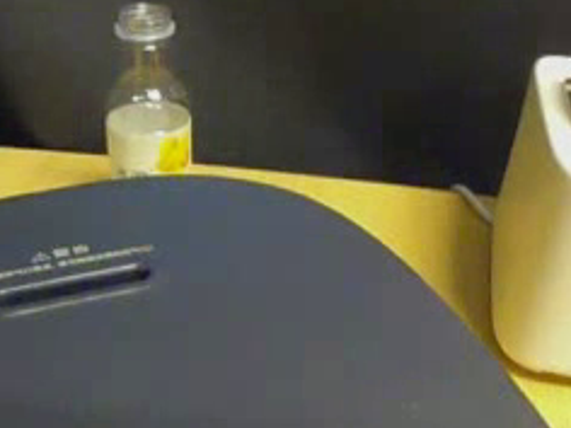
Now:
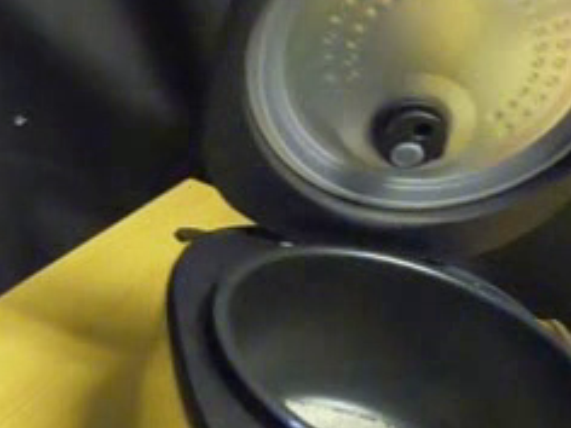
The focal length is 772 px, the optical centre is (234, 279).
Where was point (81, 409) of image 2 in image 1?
out of view
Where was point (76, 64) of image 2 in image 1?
out of view
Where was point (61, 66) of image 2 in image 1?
out of view
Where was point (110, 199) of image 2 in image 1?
out of view
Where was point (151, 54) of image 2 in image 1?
out of view
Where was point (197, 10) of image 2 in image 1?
out of view
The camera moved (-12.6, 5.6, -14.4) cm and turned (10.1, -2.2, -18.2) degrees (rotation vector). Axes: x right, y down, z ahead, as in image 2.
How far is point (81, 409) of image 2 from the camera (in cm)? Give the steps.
In image 1: out of view, so can't triangulate
Depth by eye ≈ 48.9 cm
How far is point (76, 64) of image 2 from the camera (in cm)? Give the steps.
In image 1: out of view, so can't triangulate
Depth by eye ≈ 87.5 cm
